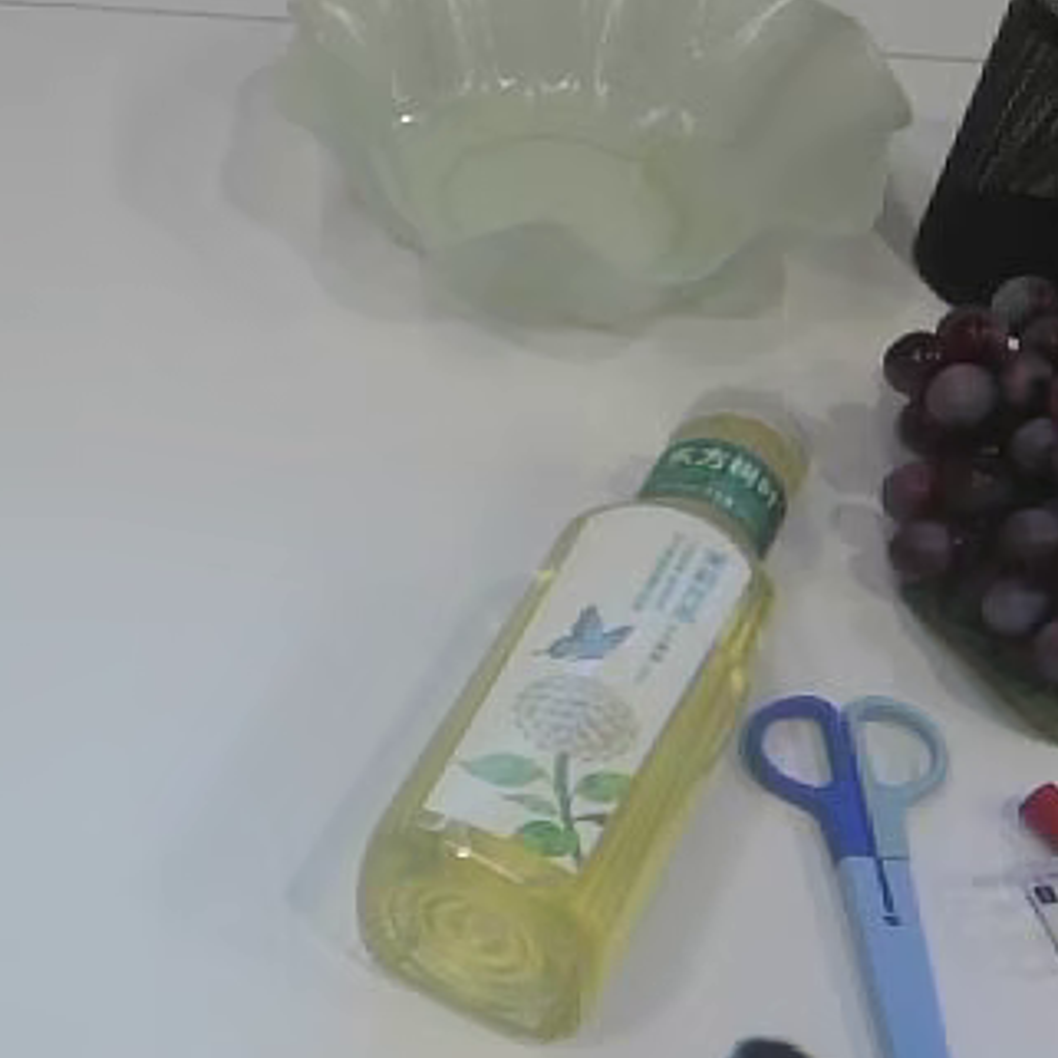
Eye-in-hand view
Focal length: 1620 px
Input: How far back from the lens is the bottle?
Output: 369 mm
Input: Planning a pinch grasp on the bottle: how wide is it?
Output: 61 mm
